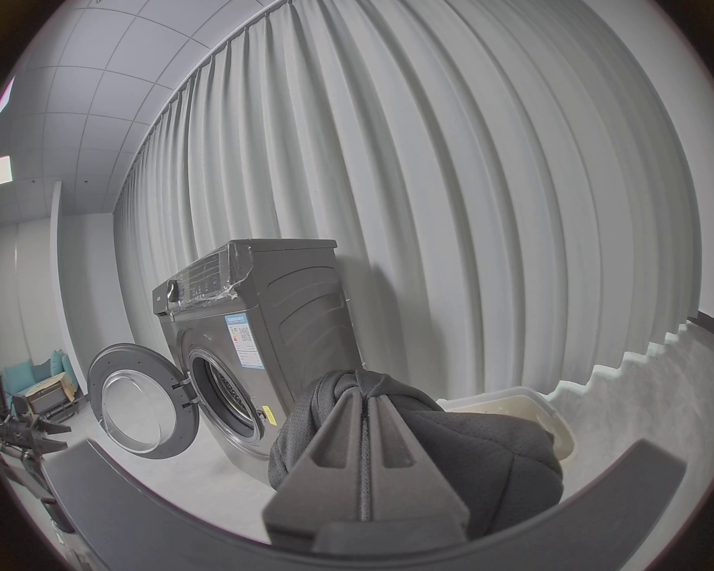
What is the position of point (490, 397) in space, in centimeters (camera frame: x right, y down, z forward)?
(34.8, 29.7, 42.5)

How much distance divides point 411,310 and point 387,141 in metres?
0.70

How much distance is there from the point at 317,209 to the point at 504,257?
76.4cm

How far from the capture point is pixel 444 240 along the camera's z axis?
0.69 metres

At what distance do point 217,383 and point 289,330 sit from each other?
48.8cm

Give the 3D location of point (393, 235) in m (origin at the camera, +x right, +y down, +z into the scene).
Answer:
(0.136, -0.188, 0.734)

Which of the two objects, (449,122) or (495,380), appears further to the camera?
(495,380)

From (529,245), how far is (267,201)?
118.1 cm

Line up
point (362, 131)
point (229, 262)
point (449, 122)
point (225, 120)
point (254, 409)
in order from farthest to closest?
point (225, 120) → point (362, 131) → point (449, 122) → point (254, 409) → point (229, 262)

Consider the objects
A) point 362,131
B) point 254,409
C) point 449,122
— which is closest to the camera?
point 254,409

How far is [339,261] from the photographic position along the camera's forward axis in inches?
31.64

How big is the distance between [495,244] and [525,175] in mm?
293

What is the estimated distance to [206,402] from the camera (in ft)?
1.73

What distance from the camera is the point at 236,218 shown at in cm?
98.5

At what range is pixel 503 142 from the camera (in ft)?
1.74

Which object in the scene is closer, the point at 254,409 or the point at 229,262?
the point at 229,262

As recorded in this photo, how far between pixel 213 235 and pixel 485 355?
156.6 centimetres

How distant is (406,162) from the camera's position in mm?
702

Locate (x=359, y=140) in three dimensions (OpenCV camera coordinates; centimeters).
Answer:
(0.9, -57.9, 69.3)

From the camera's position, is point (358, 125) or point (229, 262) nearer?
point (229, 262)

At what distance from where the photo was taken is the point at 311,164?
0.78 m

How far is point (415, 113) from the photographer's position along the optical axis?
597 mm

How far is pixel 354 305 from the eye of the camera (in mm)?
829
